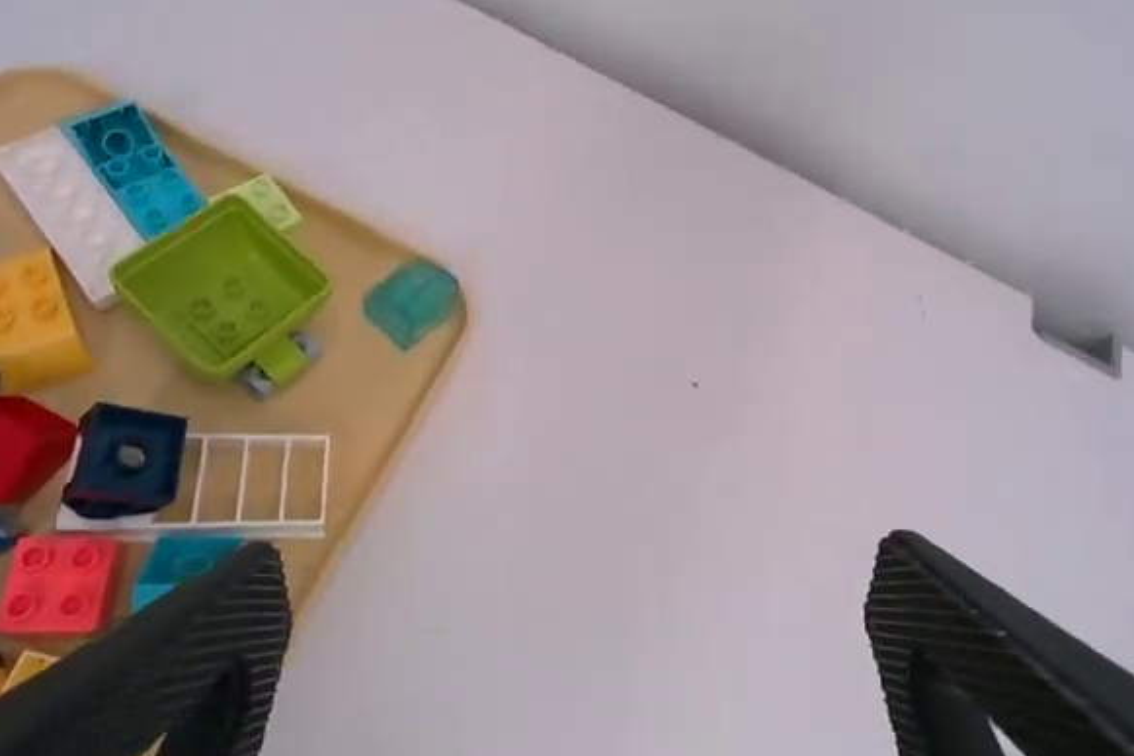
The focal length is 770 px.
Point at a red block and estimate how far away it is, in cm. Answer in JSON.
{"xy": [59, 585], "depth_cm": 27.0}
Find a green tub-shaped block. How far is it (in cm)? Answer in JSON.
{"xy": [221, 290], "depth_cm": 33.6}
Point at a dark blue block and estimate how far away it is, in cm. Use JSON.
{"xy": [123, 460], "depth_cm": 27.1}
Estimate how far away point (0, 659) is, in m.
0.27
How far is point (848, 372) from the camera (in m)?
0.44
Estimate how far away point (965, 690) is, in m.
0.07
